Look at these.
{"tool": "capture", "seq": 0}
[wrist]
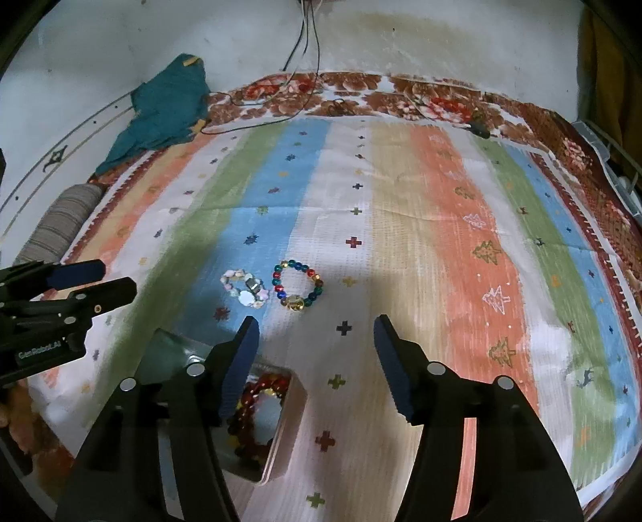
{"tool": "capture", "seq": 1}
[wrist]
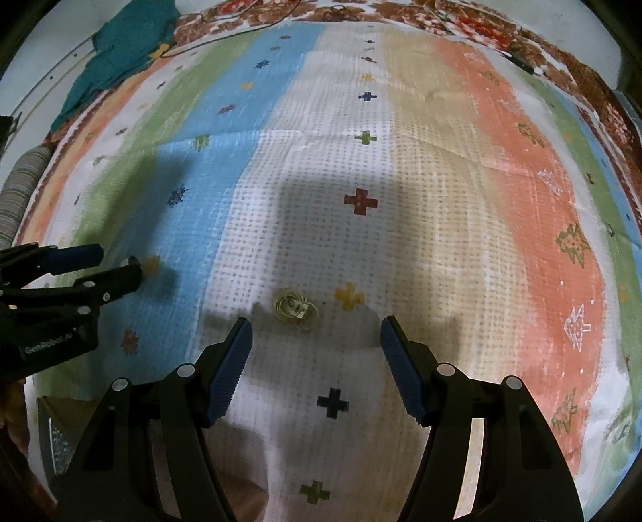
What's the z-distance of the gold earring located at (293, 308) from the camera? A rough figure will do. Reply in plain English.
It's roughly 129 millimeters from the lens.
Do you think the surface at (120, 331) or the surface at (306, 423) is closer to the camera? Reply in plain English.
Should be the surface at (306, 423).
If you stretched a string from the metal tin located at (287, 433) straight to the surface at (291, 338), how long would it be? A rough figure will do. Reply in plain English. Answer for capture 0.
~109 millimeters
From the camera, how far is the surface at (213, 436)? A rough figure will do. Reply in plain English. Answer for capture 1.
Roughly 106 millimeters from the viewpoint.
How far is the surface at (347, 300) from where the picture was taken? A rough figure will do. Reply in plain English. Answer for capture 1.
Maybe 128 millimeters.
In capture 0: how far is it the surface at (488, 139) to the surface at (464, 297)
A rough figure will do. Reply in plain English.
~559 millimeters
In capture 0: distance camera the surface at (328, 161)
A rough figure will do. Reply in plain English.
Around 448 millimeters.
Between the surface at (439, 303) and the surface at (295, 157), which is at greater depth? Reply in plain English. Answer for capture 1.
The surface at (295, 157) is farther.
